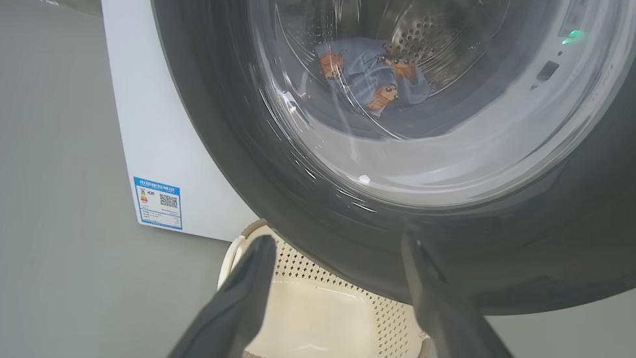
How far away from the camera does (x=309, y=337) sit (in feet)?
1.603

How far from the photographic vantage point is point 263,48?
0.345 metres

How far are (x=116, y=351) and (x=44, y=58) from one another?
2.182ft

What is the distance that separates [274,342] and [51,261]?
34.3cm

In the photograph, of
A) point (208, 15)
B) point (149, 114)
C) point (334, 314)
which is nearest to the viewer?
point (208, 15)

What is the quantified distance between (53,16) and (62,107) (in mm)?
278

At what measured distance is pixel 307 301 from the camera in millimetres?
534

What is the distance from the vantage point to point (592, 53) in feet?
0.999

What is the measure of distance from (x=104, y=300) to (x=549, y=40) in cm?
65.5

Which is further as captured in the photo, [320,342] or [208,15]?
[320,342]

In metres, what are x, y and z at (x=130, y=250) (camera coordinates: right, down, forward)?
(-0.295, 0.113, 0.515)

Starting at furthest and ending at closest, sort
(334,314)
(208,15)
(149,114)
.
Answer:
(334,314) > (149,114) > (208,15)

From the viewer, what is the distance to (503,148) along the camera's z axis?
0.396 m

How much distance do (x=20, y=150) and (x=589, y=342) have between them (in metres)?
1.185

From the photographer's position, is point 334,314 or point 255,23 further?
point 334,314

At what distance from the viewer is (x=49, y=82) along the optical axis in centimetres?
69.0

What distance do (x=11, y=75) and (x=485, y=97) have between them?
0.890 meters

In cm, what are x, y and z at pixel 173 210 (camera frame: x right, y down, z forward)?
(-22.5, 5.0, 50.8)

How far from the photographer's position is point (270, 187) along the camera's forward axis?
1.148ft

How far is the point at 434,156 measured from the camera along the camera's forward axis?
42.8cm

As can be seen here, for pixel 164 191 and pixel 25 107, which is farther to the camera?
pixel 25 107

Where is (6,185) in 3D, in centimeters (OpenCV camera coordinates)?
(-51.3, 1.0, 53.9)

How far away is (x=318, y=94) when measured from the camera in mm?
404
